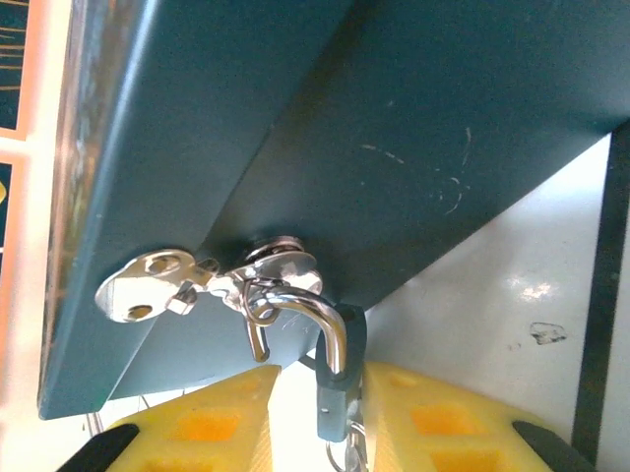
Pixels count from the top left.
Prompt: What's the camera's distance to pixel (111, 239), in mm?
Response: 55 mm

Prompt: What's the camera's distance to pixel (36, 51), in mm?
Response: 479 mm

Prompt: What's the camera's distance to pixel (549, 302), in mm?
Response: 73 mm

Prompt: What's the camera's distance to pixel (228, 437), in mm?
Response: 70 mm

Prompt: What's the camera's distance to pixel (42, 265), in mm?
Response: 496 mm

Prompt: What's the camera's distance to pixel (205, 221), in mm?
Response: 58 mm

